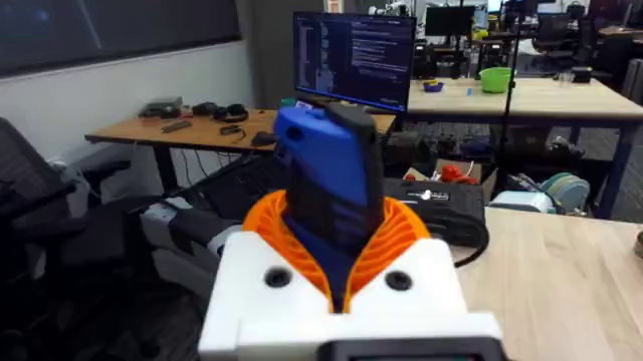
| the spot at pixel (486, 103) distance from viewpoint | 2.22m |
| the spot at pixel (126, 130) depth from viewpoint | 2.20m |
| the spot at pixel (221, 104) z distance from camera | 3.49m |
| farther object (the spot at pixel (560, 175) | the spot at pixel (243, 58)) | the spot at pixel (243, 58) |
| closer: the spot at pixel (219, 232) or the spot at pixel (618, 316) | the spot at pixel (219, 232) |
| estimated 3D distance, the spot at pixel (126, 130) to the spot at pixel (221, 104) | 1.37m |
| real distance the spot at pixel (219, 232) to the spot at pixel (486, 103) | 2.14m |
